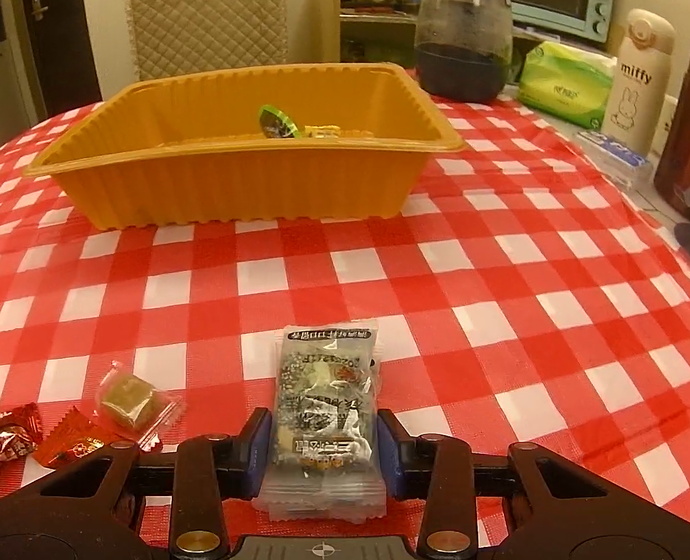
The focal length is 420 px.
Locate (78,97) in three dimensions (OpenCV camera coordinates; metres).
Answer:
(-1.902, -1.381, 2.461)

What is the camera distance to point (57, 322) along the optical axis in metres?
0.205

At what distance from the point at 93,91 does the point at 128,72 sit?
1.814m

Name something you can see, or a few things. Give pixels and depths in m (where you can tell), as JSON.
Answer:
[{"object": "dark glass jar", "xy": [464, 36]}, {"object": "padded chair", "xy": [210, 19], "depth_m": 0.942}, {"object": "tray", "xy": [238, 190], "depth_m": 0.249}, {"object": "green tissue pack", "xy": [567, 85], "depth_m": 0.481}, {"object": "white bottle", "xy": [638, 76], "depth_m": 0.348}, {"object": "greyish snack packet", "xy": [327, 396], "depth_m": 0.140}]

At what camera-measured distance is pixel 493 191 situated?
316 mm

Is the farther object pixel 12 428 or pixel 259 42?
pixel 259 42

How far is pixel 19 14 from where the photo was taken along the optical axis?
184.8 cm

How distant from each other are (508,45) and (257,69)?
1.026ft

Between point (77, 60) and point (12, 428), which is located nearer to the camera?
point (12, 428)

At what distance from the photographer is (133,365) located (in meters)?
0.186

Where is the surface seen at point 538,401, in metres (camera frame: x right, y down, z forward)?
(0.090, 0.054, 0.177)

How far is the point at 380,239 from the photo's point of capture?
0.865 feet

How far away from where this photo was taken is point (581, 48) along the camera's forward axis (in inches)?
39.21

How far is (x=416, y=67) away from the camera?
50.8 cm

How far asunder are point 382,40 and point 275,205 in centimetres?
123.7

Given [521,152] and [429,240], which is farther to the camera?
[521,152]

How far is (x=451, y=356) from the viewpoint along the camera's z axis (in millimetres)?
197

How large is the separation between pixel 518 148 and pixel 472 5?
200mm
